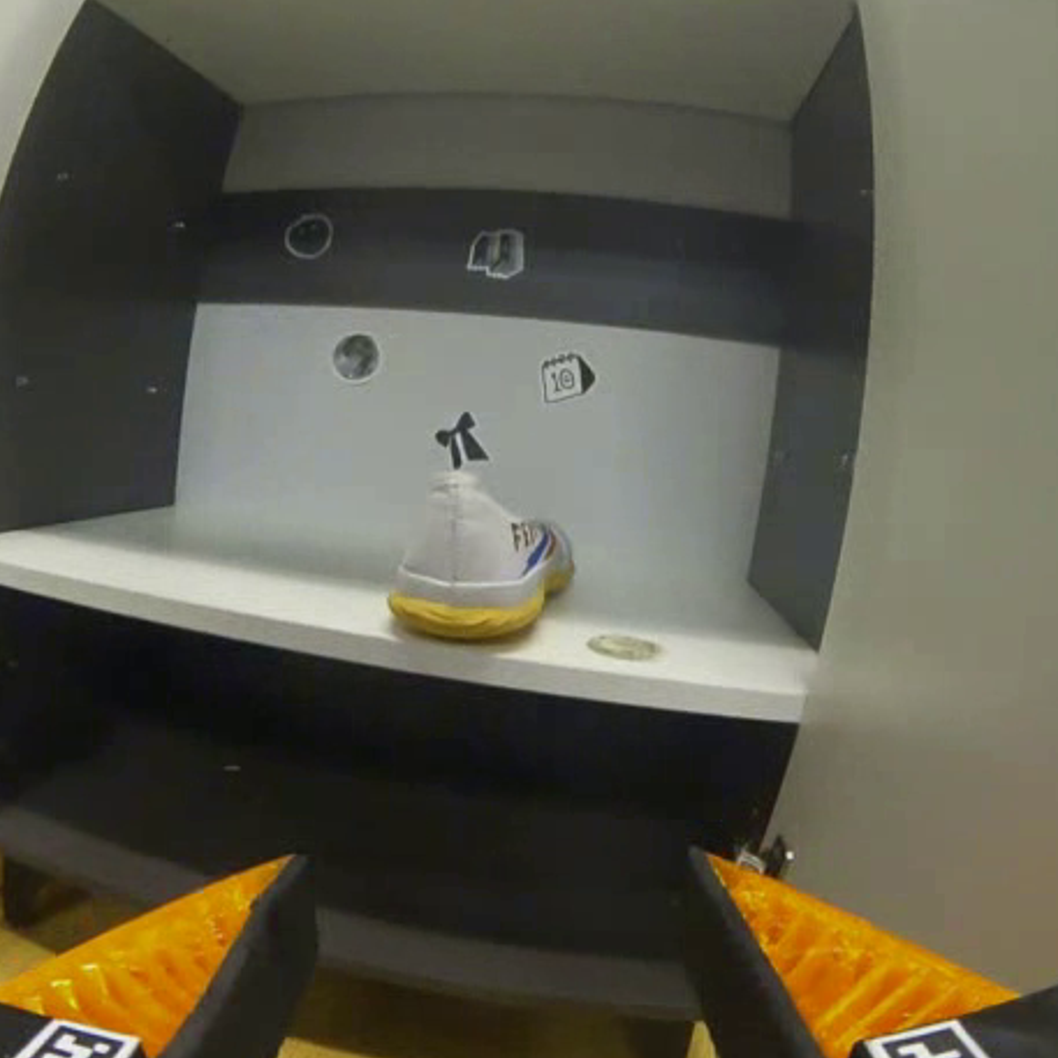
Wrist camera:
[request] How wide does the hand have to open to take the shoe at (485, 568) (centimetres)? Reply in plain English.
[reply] A grasp on the shoe at (485, 568) requires a jaw opening of about 6.6 centimetres.
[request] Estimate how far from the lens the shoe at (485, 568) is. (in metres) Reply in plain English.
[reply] Measured from the camera, the shoe at (485, 568) is 0.304 metres away.
